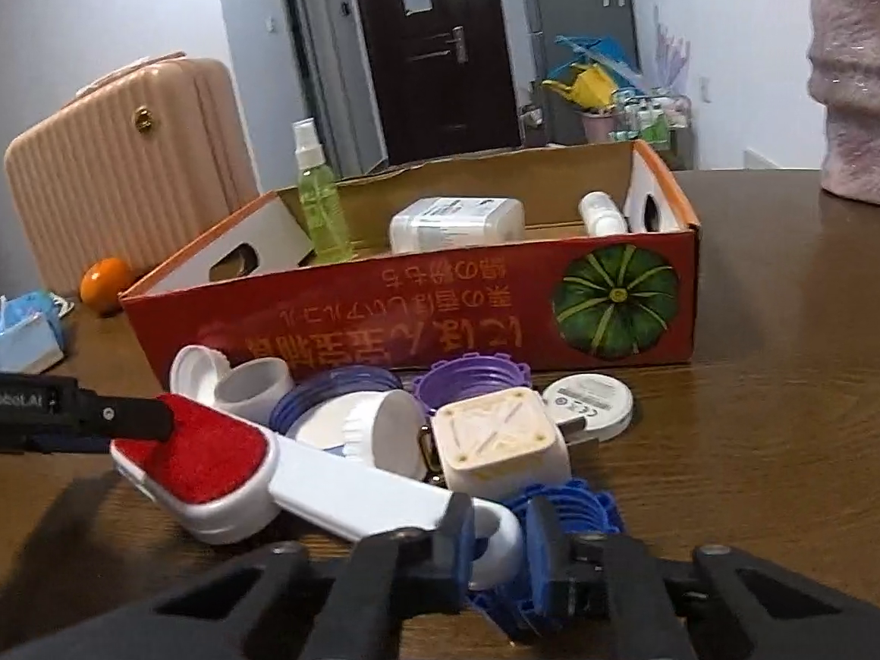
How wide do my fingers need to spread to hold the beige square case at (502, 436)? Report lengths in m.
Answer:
approx. 0.042 metres
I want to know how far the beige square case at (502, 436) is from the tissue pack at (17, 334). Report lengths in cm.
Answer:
approx. 48.3 centimetres
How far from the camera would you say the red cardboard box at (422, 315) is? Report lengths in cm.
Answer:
approx. 26.8 centimetres
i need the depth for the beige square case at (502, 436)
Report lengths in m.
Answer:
approx. 0.196 metres
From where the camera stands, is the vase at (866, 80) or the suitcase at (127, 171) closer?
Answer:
the vase
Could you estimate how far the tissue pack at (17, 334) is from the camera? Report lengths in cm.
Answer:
approx. 37.5 centimetres
